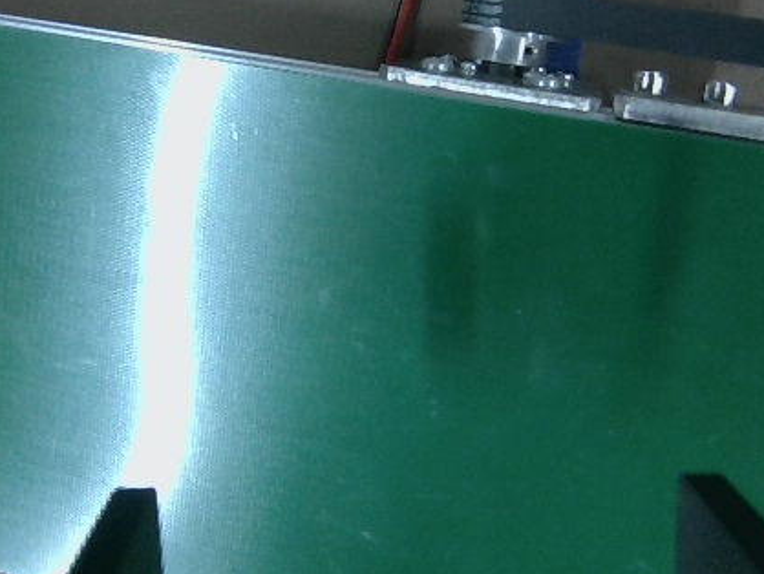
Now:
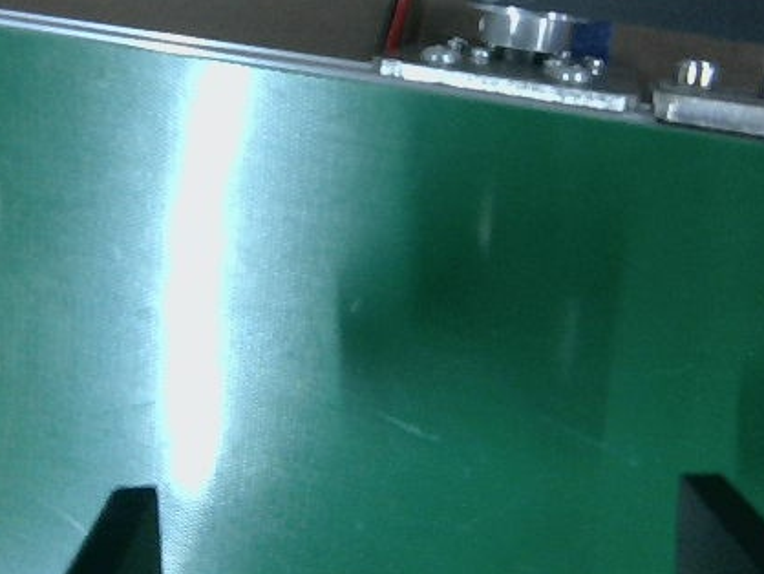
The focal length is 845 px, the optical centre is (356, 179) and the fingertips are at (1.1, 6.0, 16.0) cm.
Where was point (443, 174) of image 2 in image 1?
[436, 164]
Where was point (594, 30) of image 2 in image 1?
[566, 47]
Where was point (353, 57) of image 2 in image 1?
[360, 67]
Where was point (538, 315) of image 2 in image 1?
[511, 291]
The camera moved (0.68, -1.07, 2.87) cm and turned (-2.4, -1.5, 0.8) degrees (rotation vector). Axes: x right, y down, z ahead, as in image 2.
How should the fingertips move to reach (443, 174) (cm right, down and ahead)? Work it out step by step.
Same point in image 1: (436, 164)
Lens distortion: small
Corrected for the turn = (436, 164) rotated by (2.4, 1.5, -0.8) degrees = (458, 127)
Parallax in y = 127 - 174 = -47 px
Pixels from centre = 127 - 179 = -52 px
Depth = (focal length * move down - pixels from centre * move ahead) / parallax = (845 * (-1.07) - (-52) * 2.87) / (-47) = (-904.15 - (-149.24)) / (-47) = -754.91 / (-47) = 16.1 cm
Right of the camera = (x - centre x) * depth / focal length = (443 - 356) * 16.1 / 845 = 1.7 cm
Down from the camera = (y - centre y) * depth / focal length = (174 - 179) * 16.1 / 845 = -0.1 cm
From the fingertips = (right, down, depth) - fingertips = (1.7, -0.1, 16.1) - (1.1, 6.0, 16.0) = (0.6, -6.1, 0.1) cm
Would closing now pinch that exact spot? no
